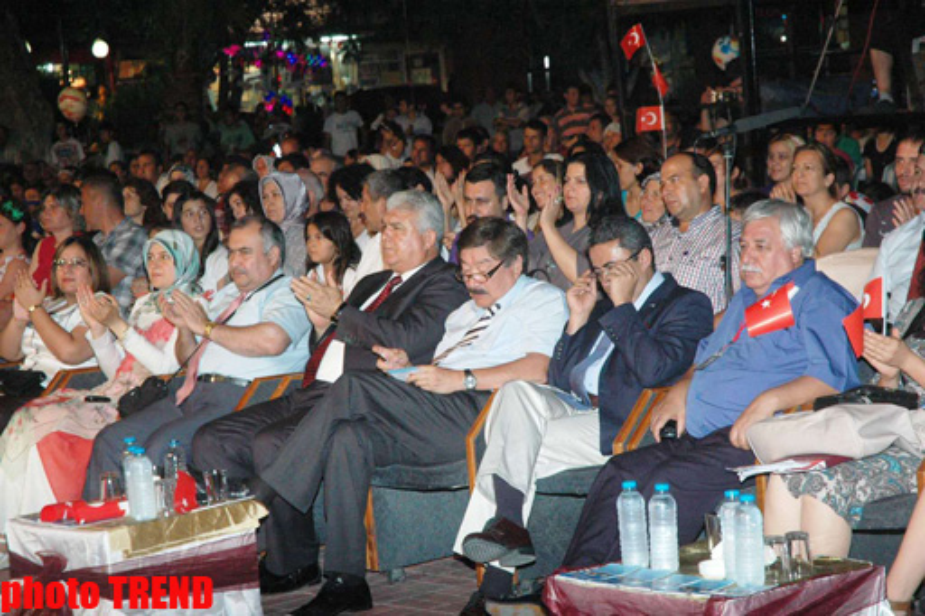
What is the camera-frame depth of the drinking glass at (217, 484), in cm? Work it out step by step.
Edges: (214, 469), (214, 503)
Real span across the line of sight ≈ 14.0 cm
Apparent span = 503 - 469 = 34 px
Focal length ≈ 1310 px
Depth = focal length * real span / apparent span = 1310 * 14.0 / 34 = 539.4 cm
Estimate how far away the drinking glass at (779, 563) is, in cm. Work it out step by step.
Edges: (776, 535), (780, 583)
Real span across the line of sight ≈ 14.5 cm
Apparent span = sqrt((780 - 776)^2 + (583 - 535)^2) = 48 px
Depth = focal length * real span / apparent span = 1310 * 14.5 / 48 = 395.7 cm
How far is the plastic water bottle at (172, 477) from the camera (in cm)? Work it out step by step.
Edges: (171, 439), (171, 513)
Real span across the line of sight ≈ 30.6 cm
Apparent span = 513 - 439 = 74 px
Depth = focal length * real span / apparent span = 1310 * 30.6 / 74 = 541.7 cm
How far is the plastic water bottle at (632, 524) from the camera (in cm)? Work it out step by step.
Edges: (629, 480), (635, 568)
Real span across the line of sight ≈ 28.6 cm
Apparent span = sqrt((635 - 629)^2 + (568 - 480)^2) = 88 px
Depth = focal length * real span / apparent span = 1310 * 28.6 / 88 = 425.8 cm
